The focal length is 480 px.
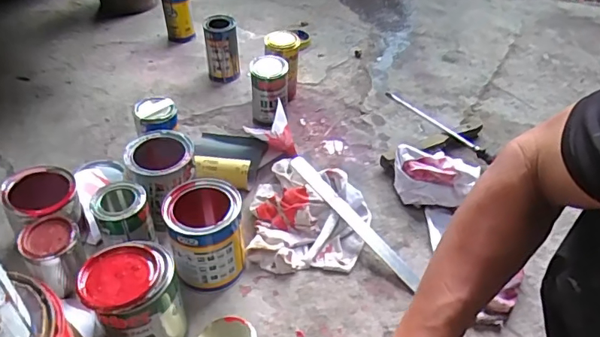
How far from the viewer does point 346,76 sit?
1.11 meters

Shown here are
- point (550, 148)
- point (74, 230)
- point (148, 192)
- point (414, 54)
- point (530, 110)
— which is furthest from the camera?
point (414, 54)

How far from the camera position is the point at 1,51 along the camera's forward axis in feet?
3.31

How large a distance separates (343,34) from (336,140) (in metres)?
0.42

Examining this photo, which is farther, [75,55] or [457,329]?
[75,55]

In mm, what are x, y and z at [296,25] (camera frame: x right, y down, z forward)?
(-9, -372, 1266)

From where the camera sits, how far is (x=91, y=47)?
44.04 inches

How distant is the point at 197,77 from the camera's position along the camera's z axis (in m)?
1.06

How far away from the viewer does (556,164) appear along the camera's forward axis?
1.239 ft

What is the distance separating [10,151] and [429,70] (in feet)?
2.91

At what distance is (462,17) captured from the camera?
1330 millimetres

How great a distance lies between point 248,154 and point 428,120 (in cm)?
37.4

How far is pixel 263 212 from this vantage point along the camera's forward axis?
29.93 inches

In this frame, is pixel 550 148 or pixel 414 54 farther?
pixel 414 54

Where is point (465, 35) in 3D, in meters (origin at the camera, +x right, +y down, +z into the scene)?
(0.428, -0.344, 1.257)

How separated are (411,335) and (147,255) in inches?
12.96

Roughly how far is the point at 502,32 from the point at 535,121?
0.36 m

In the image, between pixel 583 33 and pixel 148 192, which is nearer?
pixel 148 192

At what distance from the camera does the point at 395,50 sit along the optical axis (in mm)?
1201

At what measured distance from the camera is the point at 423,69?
1136 mm

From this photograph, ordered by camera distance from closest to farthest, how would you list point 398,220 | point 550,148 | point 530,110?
point 550,148 < point 398,220 < point 530,110

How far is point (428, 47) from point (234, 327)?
874mm

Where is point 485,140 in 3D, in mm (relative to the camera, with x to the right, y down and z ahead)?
(369, -56, 965)
